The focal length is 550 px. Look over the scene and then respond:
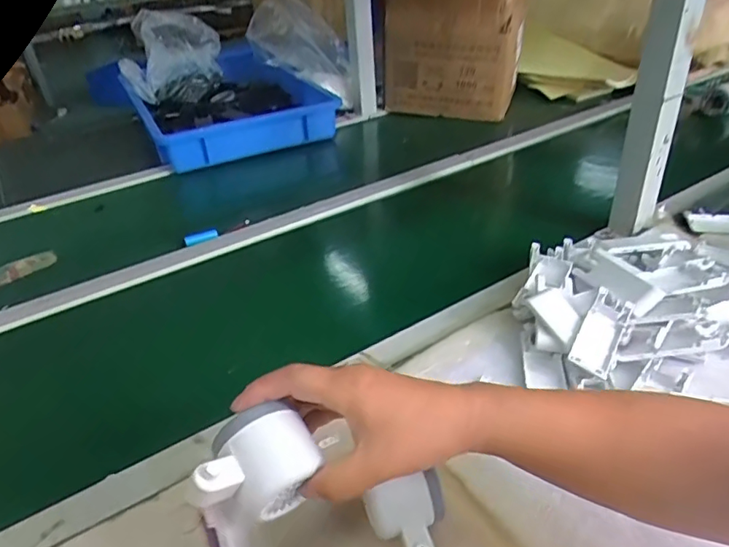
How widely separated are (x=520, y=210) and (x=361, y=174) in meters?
0.405

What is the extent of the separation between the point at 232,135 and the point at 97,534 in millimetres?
761

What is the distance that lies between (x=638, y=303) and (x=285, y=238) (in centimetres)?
52.0

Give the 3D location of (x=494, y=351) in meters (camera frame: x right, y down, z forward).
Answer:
(0.134, 0.081, 0.570)

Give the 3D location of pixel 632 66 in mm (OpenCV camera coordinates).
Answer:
(602, -466, 1243)

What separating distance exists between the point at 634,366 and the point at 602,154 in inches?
41.59

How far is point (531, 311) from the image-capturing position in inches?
22.77

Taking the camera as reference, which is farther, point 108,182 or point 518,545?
point 108,182

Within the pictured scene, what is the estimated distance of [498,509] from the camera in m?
0.435

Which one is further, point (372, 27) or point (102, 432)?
point (372, 27)

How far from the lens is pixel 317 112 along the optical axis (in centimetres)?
108.7

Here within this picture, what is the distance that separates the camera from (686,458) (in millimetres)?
317

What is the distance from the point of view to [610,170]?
5.018 ft

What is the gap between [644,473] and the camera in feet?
1.062

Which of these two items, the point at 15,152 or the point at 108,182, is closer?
the point at 108,182

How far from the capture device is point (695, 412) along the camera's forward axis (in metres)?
0.334

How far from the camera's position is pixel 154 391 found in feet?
2.915

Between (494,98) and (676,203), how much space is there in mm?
481

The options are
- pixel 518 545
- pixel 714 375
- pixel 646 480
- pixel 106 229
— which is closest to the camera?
pixel 646 480

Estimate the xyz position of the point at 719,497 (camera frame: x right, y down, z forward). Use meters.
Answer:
(0.201, 0.127, 0.313)

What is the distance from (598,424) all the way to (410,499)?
158mm

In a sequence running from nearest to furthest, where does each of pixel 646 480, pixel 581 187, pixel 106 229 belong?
pixel 646 480, pixel 106 229, pixel 581 187

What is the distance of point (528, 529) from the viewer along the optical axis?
42.3 cm
